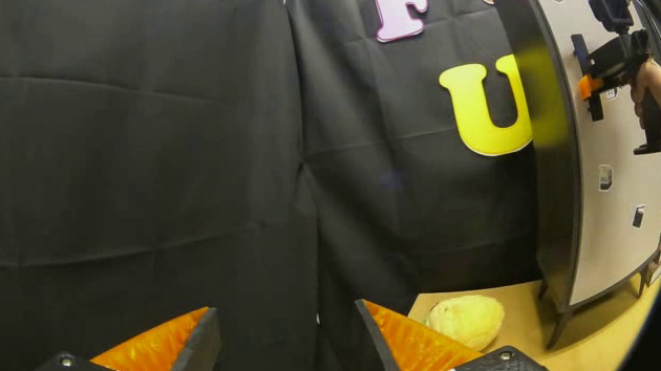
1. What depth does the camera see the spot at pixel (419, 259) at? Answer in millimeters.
Around 990 millimeters.
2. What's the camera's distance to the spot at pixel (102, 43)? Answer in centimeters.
Around 62.2 centimeters.
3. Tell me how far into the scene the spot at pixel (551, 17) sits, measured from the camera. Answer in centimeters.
Around 40.5 centimeters.
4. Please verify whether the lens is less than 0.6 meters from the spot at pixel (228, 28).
Nope.
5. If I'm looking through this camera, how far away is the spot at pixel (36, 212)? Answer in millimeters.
Around 471 millimeters.
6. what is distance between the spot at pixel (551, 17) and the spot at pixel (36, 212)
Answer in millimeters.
Around 1049 millimeters.
